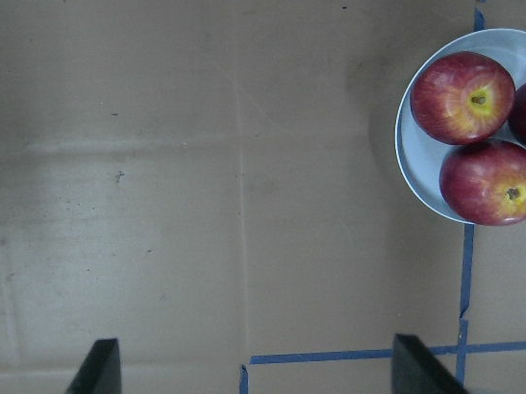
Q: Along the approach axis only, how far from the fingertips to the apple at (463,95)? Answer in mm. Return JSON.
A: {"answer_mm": 215}
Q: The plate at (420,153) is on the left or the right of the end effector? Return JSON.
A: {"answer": "right"}
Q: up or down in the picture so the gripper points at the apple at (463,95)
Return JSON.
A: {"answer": "up"}
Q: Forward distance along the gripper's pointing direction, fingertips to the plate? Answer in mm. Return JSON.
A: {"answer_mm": 282}
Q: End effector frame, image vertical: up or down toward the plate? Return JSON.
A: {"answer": "up"}
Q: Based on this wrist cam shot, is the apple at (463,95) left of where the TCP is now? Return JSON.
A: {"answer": false}
